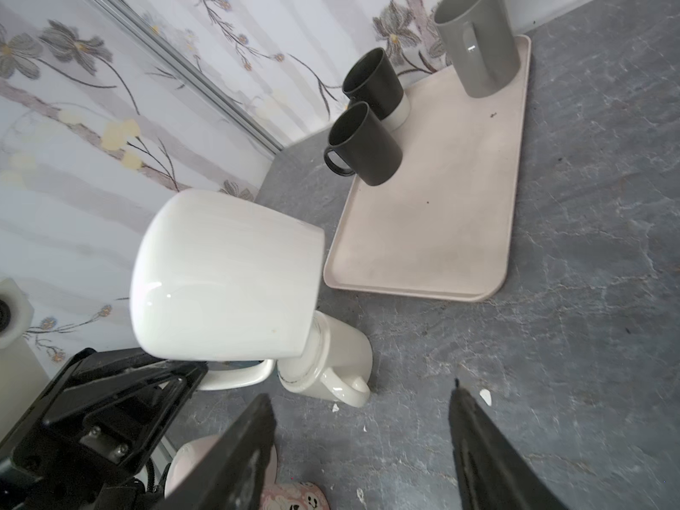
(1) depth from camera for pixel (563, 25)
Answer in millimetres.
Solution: About 355 mm.
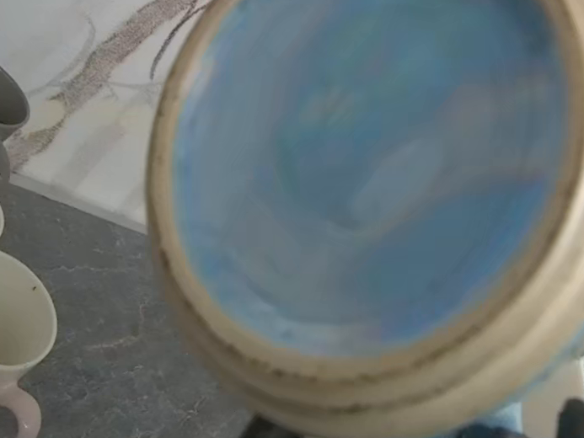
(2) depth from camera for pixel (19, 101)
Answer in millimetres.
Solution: About 524 mm.
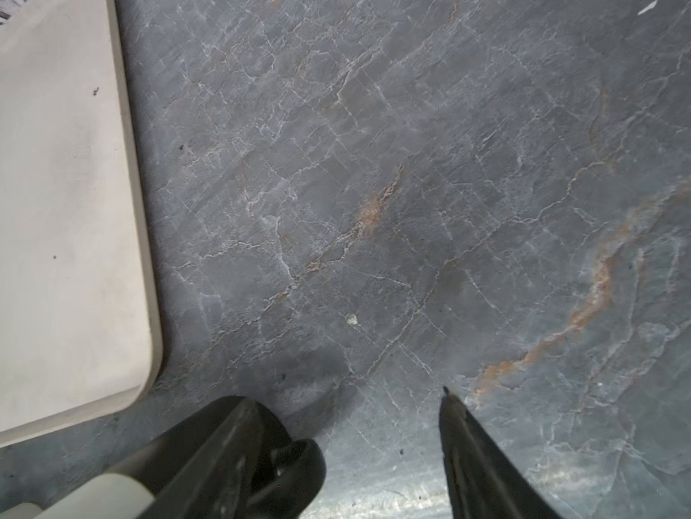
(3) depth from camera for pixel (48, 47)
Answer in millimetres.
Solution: About 284 mm.
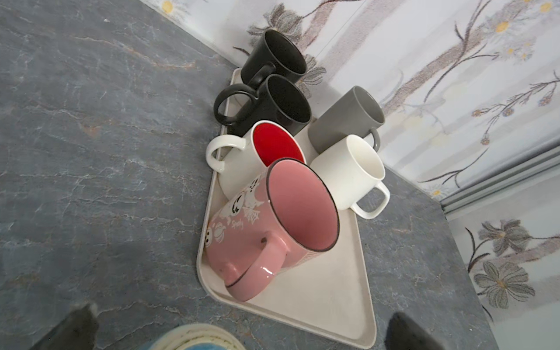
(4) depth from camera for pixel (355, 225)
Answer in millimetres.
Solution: About 515 mm.
